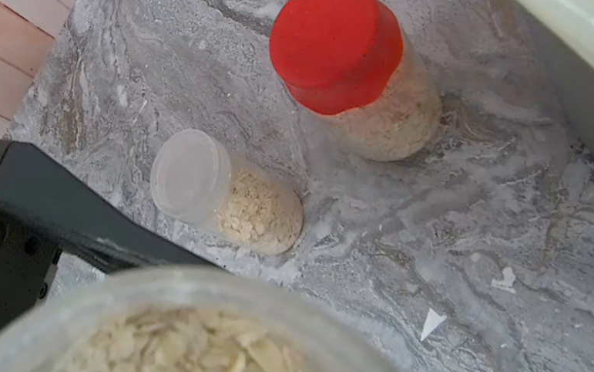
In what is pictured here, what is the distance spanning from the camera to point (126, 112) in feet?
1.755

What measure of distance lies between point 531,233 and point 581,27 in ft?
0.797

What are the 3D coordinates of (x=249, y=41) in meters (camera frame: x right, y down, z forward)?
(-0.047, -0.130, 0.484)

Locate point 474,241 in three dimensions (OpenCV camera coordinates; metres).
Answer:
(0.104, 0.028, 0.362)

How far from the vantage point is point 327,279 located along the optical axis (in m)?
0.397

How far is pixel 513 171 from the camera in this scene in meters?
0.361

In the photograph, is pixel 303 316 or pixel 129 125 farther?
pixel 129 125

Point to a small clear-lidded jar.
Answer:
(222, 191)

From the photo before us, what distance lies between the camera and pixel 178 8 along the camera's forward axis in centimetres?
53.9

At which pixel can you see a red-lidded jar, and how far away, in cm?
[341, 52], 28.0 cm

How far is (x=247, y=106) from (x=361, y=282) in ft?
0.563

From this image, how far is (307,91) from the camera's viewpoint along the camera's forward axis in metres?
0.291

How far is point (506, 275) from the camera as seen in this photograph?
0.351 meters

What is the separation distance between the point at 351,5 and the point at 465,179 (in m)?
0.145

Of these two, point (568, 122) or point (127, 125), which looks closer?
point (568, 122)

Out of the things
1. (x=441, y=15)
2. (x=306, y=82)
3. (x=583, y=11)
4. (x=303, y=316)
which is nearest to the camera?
(x=303, y=316)

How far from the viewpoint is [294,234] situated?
0.408m

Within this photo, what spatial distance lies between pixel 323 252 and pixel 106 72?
1.091ft

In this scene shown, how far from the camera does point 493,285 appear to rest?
35.3 cm
